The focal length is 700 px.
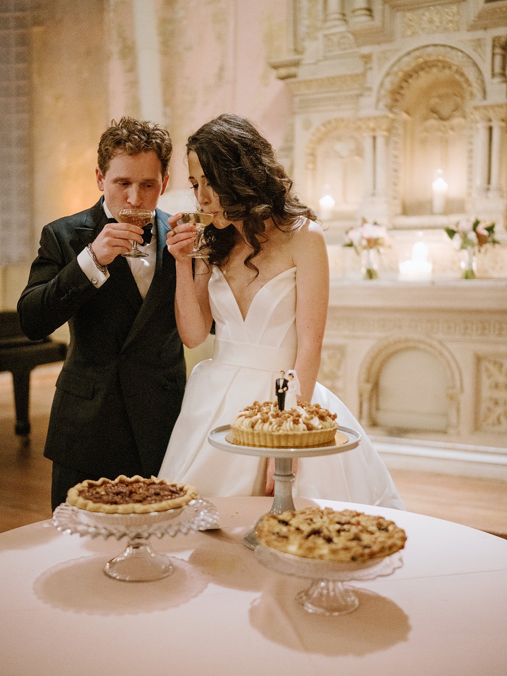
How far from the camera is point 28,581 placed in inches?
51.8

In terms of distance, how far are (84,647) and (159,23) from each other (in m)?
7.07

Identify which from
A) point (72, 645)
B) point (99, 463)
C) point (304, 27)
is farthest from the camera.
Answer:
point (304, 27)

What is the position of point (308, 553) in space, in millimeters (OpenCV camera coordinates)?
(88, 342, 1121)

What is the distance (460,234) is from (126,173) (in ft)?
11.9

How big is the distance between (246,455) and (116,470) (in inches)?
16.3

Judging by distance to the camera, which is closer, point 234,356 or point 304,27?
point 234,356

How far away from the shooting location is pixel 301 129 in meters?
6.00

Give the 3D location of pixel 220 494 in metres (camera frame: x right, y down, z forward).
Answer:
(-0.10, 0.45, 2.02)

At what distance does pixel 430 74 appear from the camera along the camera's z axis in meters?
5.54

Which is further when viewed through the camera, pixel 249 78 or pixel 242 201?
pixel 249 78

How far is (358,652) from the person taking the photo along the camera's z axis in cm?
108

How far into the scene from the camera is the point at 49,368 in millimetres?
8695

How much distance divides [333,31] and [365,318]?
2.46m

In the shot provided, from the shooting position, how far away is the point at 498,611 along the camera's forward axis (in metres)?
1.21

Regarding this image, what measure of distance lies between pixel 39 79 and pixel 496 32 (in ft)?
18.8

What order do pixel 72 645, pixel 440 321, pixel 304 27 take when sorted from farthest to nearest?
pixel 304 27 > pixel 440 321 > pixel 72 645

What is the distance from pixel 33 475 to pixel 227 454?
9.68ft

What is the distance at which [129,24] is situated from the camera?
7.44 meters

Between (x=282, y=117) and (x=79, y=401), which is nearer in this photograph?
(x=79, y=401)

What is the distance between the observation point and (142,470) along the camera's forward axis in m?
2.19

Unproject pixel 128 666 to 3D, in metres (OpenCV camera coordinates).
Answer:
(-0.19, 0.49, 1.04)

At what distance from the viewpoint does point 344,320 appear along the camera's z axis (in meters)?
5.21
